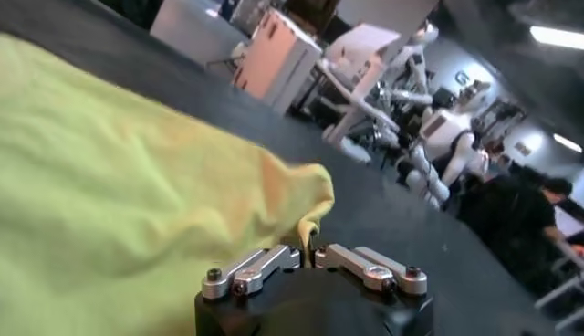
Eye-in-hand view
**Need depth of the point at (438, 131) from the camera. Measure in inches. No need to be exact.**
I'd say 75 inches.

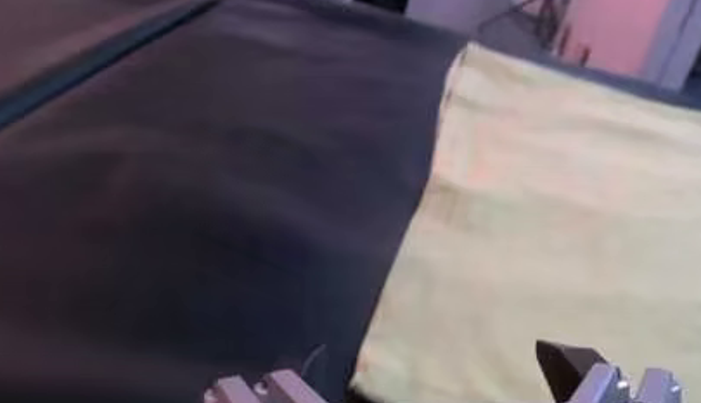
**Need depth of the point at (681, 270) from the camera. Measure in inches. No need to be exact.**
I'd say 14 inches.

